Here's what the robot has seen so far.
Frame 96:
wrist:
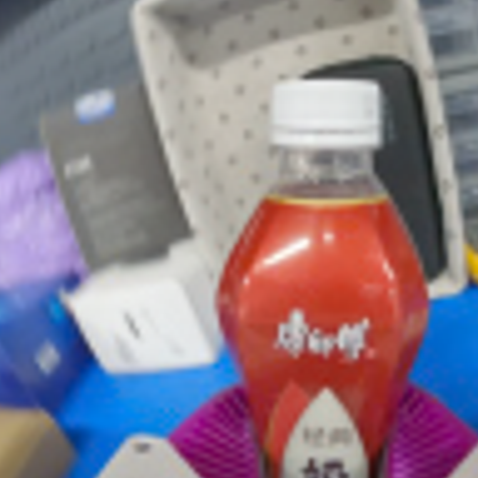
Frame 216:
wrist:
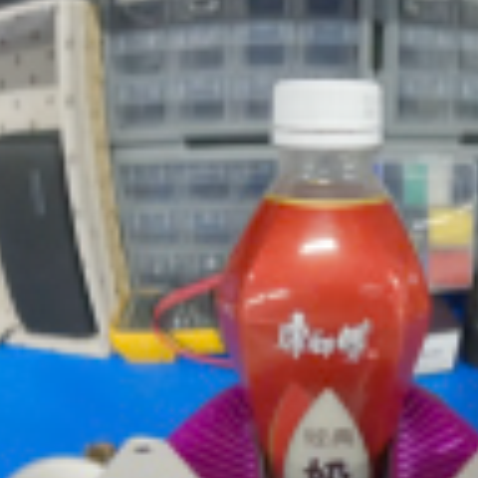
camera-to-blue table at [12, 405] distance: 363 millimeters
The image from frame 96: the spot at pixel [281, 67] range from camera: 420 millimeters
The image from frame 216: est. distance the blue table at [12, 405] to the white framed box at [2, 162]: 233 millimeters
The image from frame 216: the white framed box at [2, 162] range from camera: 365 millimeters
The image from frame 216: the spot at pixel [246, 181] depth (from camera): 455 millimeters
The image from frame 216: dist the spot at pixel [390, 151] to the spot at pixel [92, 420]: 378 millimeters
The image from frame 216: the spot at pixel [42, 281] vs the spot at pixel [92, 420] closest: the spot at pixel [92, 420]
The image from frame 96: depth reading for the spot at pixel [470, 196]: 429 millimeters
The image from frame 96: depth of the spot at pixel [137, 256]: 503 millimeters
